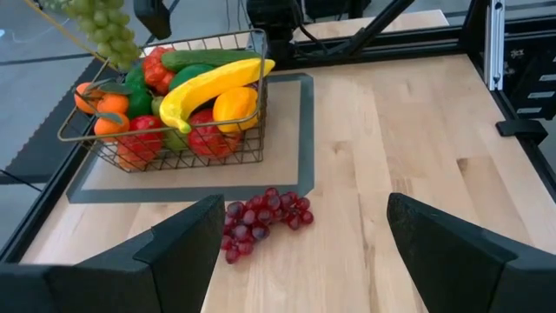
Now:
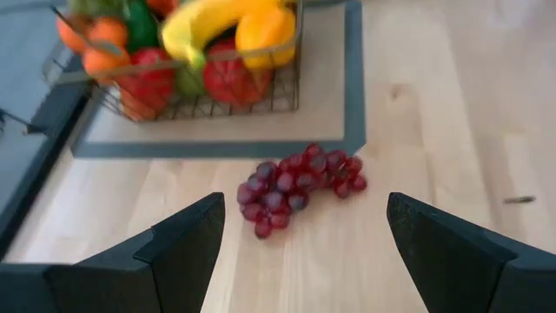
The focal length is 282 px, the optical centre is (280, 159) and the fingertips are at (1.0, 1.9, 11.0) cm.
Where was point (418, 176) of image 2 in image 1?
[352, 211]
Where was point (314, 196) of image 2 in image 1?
[273, 229]
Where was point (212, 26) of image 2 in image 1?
[197, 101]
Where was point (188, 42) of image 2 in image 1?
[178, 115]
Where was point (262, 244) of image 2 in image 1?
[231, 267]
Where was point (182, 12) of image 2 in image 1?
[175, 92]
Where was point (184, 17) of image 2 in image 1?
[176, 96]
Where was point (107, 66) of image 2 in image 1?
[111, 130]
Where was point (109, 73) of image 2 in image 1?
[112, 134]
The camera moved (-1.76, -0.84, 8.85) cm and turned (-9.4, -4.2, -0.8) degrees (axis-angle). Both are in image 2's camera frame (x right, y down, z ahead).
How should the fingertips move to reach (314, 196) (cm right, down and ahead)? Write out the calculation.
Match in image 1: (273, 229)
Lens distortion: small
Corrected for the turn = (273, 229) rotated by (9.4, 4.2, 0.8) degrees = (293, 181)
Disparity in x = 293 - 314 = -21 px
Pixels from centre = 293 - 280 = 13 px
Depth = (focal length * move right - pixels from centre * move ahead) / disparity = (282 * (-1.76) - 13 * 8.85) / (-21) = (-496.32 - 115.05) / (-21) = -611.37 / (-21) = 29.1 cm
Right of the camera = (x - centre x) * depth / focal length = (314 - 280) * 29.1 / 282 = 3.5 cm
Down from the camera = (y - centre y) * depth / focal length = (196 - 159) * 29.1 / 282 = 3.8 cm
From the fingertips = (right, down, depth) - fingertips = (3.5, 3.8, 29.1) - (1.0, 1.9, 11.0) = (2.5, 1.9, 18.1) cm
Would the fingertips close on that exact spot? no
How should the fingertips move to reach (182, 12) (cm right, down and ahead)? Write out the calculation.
Match in image 1: (175, 92)
Lens distortion: small
Corrected for the turn = (175, 92) rotated by (9.4, 4.2, 0.8) degrees = (194, 42)
Disparity in y = 42 - 12 = 30 px
Pixels from centre = 42 - 159 = -117 px
Depth = (focal length * move down - pixels from centre * move ahead) / disparity = (282 * (-0.84) - (-117) * 8.85) / 30 = (-236.88 - (-1035.45)) / 30 = 798.57 / 30 = 26.6 cm
Right of the camera = (x - centre x) * depth / focal length = (182 - 280) * 26.6 / 282 = -9.2 cm
Down from the camera = (y - centre y) * depth / focal length = (12 - 159) * 26.6 / 282 = -13.9 cm
From the fingertips = (right, down, depth) - fingertips = (-9.2, -13.9, 26.6) - (1.0, 1.9, 11.0) = (-10.2, -15.8, 15.6) cm
Would the fingertips close on that exact spot? no
